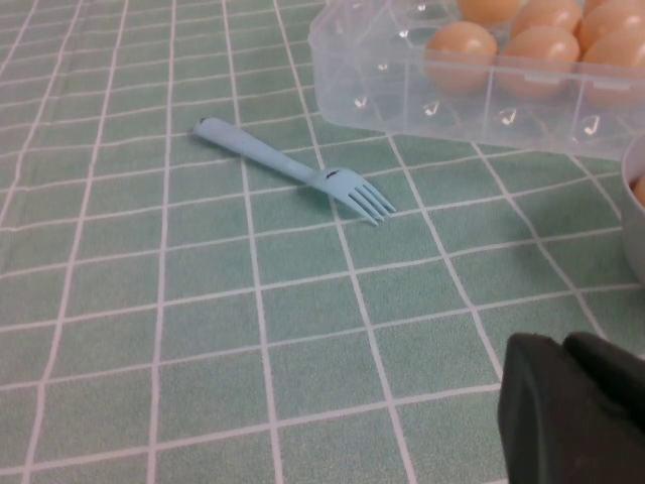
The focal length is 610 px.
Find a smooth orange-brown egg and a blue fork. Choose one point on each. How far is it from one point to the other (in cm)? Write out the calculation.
Smooth orange-brown egg: pixel (469, 39), depth ≈ 40.6 cm
Blue fork: pixel (346, 186), depth ≈ 33.0 cm
Offset in the image plane ≈ 13.3 cm
Depth offset = 40.6 - 33.0 = 7.6 cm
Straight-line distance = sqrt(offset in the image plane^2 + depth offset^2) = sqrt(13.3^2 + 7.6^2) = 15.3 cm
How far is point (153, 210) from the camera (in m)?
0.34
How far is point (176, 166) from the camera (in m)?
0.37
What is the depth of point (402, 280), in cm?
28.7
